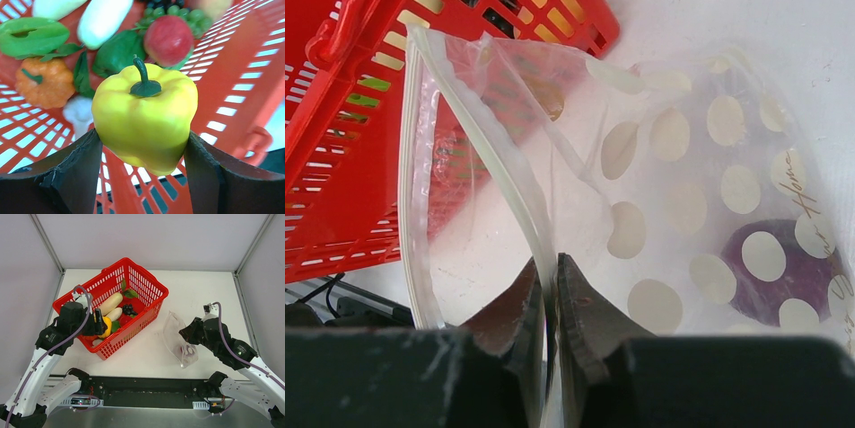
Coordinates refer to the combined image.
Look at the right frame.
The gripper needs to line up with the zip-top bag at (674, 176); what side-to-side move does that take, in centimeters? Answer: 10.3 cm right.
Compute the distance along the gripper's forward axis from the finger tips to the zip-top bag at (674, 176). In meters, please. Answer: 0.130 m.
